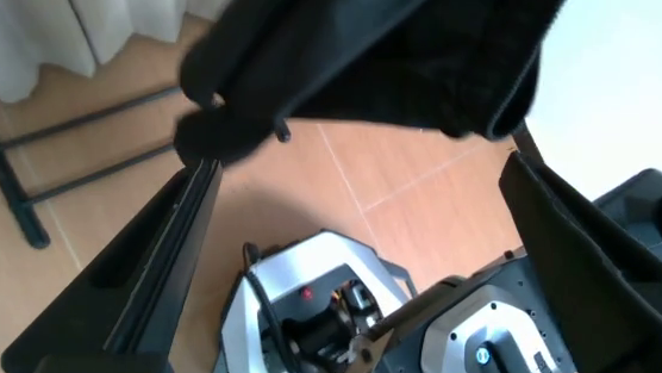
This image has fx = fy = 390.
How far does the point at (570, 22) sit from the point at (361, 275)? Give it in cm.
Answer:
It's about 117.1 centimeters.
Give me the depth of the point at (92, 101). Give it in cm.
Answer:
About 114.8 centimeters.
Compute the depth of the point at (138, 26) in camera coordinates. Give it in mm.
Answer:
About 1137 millimeters.
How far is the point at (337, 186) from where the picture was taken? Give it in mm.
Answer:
I'd estimate 1384 millimeters.
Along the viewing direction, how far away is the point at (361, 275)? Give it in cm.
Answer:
Depth: 106.8 centimeters.
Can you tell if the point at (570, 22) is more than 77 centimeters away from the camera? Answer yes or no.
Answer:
yes
